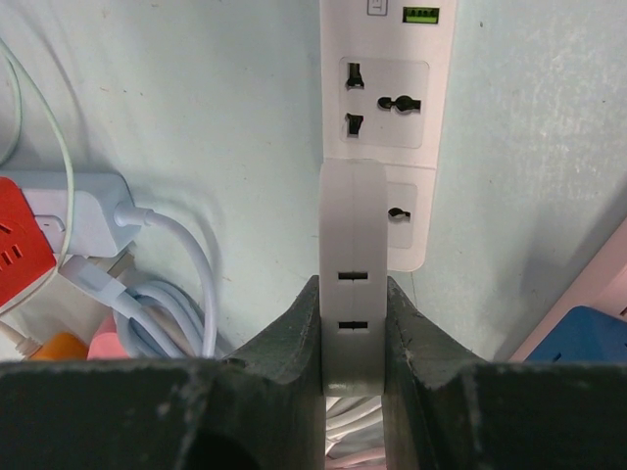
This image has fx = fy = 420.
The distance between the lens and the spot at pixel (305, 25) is 18.4 cm.
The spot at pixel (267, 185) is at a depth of 23.3 cm.
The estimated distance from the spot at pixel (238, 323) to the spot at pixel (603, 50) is 26.0 cm.
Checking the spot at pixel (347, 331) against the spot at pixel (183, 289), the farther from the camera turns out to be the spot at pixel (183, 289).
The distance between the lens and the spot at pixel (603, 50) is 15.8 cm.
